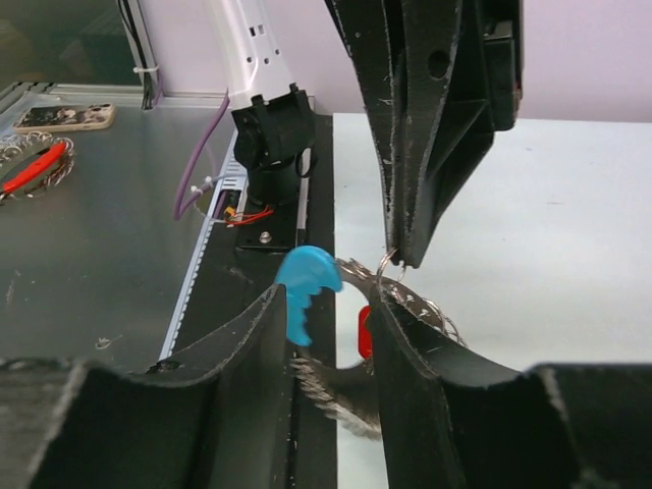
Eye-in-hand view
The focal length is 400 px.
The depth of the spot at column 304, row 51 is sixty-nine centimetres.
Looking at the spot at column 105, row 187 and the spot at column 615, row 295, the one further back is the spot at column 105, row 187.
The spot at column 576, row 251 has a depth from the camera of forty-nine centimetres.
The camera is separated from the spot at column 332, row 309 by forty-two centimetres.
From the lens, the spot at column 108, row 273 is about forty-four centimetres away.
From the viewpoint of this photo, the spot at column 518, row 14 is sixteen centimetres away.
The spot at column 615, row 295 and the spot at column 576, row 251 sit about seven centimetres from each other.
